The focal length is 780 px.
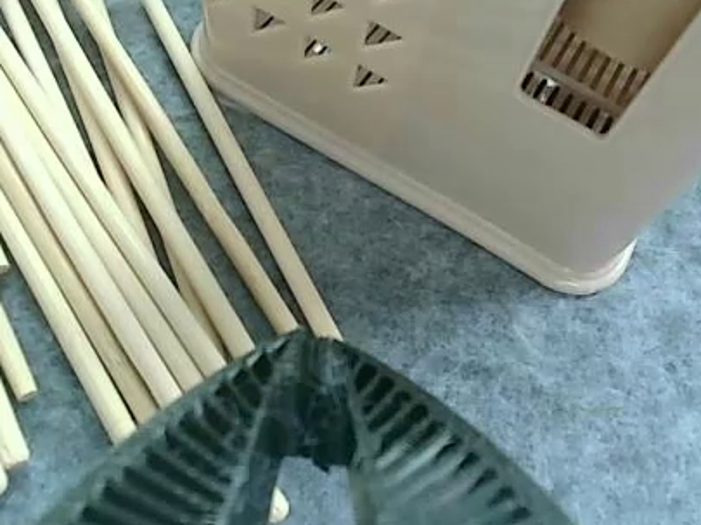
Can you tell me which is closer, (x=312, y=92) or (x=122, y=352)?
(x=122, y=352)

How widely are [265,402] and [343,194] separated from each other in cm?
11.8

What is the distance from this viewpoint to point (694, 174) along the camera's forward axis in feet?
0.57

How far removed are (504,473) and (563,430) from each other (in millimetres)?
110

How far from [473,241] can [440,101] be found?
0.05 meters

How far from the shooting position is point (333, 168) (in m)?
0.22

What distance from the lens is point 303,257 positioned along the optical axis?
0.21 meters

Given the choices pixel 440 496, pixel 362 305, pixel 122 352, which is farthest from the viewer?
pixel 362 305

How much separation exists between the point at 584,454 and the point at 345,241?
0.08 m

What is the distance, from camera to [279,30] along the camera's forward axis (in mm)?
198

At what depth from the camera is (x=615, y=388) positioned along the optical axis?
205 millimetres

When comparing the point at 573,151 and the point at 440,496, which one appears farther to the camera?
the point at 573,151

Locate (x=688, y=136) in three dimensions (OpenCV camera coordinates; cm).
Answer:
(7.1, -2.6, 16.1)

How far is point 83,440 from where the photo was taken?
175 mm

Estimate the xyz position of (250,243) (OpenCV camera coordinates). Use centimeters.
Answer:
(-2.6, -0.5, 20.6)

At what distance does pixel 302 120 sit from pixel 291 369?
0.12m

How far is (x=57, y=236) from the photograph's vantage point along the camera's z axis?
0.622 feet

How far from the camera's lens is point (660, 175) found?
0.569 feet

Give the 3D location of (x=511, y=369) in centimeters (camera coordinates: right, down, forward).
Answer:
(4.1, 2.7, 20.2)

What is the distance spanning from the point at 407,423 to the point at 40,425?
0.10m

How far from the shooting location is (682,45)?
143 millimetres

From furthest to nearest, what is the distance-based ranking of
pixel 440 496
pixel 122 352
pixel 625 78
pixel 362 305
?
pixel 362 305 > pixel 122 352 > pixel 625 78 > pixel 440 496

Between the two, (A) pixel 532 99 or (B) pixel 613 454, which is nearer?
(A) pixel 532 99
